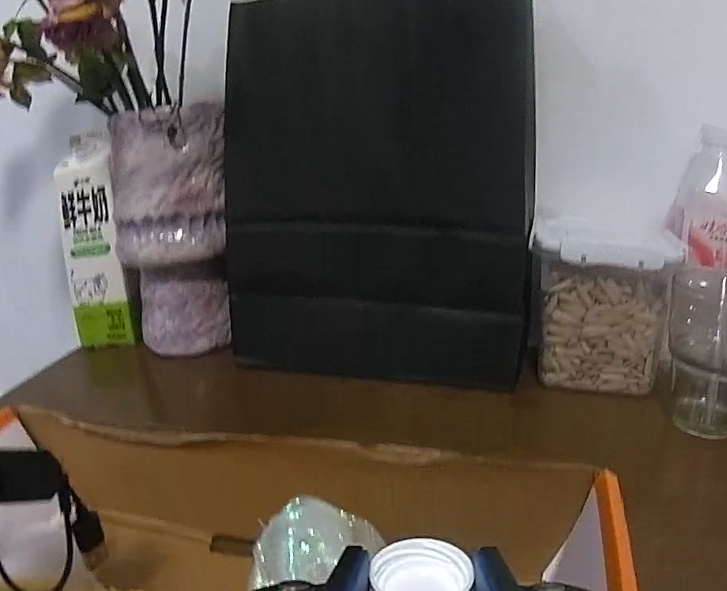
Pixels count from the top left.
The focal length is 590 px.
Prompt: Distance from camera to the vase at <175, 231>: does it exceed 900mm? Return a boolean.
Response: False

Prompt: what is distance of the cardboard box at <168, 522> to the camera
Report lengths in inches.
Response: 11.7in

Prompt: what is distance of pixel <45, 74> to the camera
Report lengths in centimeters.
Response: 48.2cm

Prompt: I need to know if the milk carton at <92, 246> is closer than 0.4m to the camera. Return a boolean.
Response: False

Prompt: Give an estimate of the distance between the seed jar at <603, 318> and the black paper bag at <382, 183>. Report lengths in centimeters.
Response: 19.7cm

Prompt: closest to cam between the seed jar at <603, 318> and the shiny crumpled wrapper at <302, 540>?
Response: The shiny crumpled wrapper

